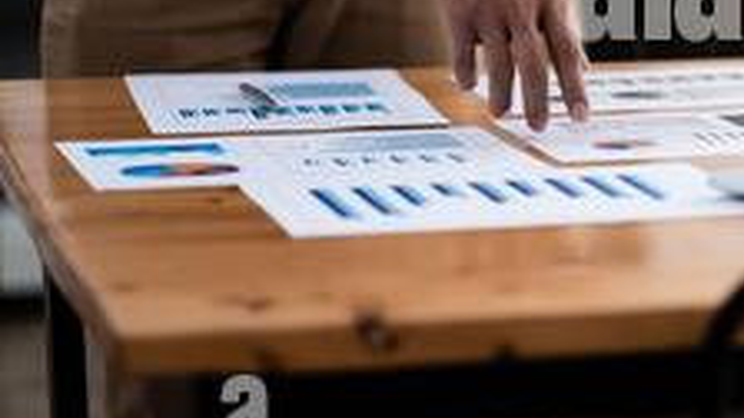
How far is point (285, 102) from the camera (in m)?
4.577
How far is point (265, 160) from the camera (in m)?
4.344
